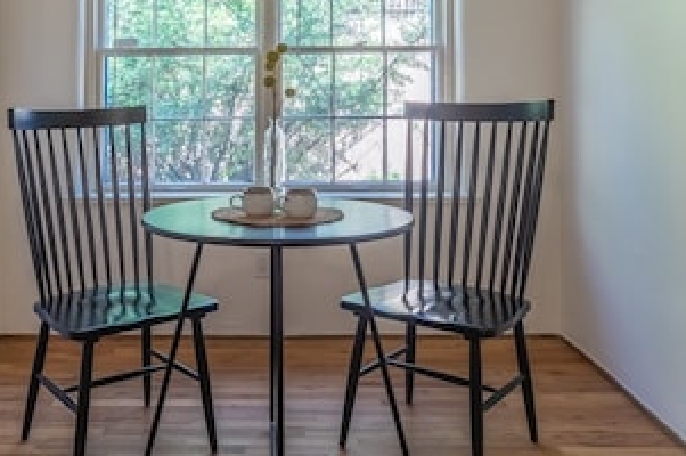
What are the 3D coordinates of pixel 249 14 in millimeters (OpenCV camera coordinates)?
(-412, -972, 3615)

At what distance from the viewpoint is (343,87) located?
11.8ft

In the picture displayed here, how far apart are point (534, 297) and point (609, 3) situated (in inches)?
53.6

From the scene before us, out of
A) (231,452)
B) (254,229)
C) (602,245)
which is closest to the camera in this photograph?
(254,229)

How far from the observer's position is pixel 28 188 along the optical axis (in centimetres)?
241

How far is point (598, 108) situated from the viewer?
9.63 feet

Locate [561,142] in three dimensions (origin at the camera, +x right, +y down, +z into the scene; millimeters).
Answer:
(982, -382, 3396)

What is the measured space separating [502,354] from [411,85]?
50.5 inches

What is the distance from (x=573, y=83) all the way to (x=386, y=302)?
4.95 ft

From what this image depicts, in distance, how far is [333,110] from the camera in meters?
3.62

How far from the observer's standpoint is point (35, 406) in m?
2.65

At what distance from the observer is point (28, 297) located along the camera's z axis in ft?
12.0

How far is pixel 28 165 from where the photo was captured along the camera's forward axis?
244 centimetres

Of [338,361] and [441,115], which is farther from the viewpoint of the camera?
[338,361]

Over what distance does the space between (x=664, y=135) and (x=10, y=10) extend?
2.82 meters

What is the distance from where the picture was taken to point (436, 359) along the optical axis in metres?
3.17

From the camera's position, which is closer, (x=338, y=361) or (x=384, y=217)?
(x=384, y=217)

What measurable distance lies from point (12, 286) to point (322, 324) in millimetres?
1366

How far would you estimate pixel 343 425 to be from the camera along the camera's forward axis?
8.00 feet

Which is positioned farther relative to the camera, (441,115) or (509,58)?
(509,58)

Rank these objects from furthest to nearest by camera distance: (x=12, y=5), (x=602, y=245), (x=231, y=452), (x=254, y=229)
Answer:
(x=12, y=5), (x=602, y=245), (x=231, y=452), (x=254, y=229)

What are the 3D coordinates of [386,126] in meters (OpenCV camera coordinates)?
(0.21, -0.47, 3.60)

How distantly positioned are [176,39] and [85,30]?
0.40 meters
